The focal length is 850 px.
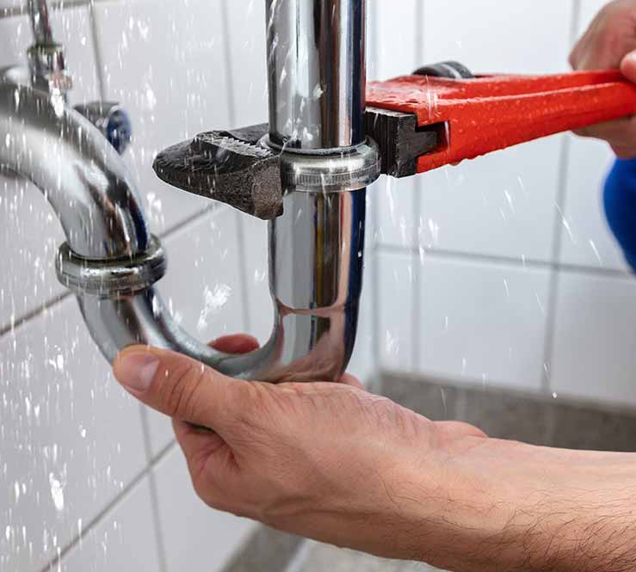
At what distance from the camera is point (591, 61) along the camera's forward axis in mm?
622

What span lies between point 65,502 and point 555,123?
1.18 feet

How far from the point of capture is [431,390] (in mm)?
1018

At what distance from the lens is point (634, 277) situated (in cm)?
87

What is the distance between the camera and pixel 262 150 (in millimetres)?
312

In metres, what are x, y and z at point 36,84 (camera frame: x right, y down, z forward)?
(-0.13, -0.09, 0.38)

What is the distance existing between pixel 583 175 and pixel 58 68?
1.99 ft

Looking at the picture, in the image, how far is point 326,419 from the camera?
15.2 inches

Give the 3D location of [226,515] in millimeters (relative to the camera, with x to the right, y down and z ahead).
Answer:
(-80, 201, 742)

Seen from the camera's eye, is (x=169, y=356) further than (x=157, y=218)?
No

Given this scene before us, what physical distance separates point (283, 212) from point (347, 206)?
3 cm

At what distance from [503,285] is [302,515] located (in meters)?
0.56

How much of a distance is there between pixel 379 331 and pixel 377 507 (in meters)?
0.62

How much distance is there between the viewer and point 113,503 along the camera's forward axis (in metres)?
0.57

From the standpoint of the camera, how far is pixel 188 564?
27.2 inches

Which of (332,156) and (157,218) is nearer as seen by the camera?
(332,156)

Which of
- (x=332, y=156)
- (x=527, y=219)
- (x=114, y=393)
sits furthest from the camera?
(x=527, y=219)

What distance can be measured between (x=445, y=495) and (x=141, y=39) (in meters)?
0.31

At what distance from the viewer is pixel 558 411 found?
0.96 meters

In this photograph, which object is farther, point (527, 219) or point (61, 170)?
point (527, 219)

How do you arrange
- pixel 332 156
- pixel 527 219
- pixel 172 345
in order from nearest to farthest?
pixel 332 156 → pixel 172 345 → pixel 527 219

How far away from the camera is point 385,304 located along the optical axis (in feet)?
3.32

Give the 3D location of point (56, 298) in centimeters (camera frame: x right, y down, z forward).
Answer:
(-15, 1, 48)
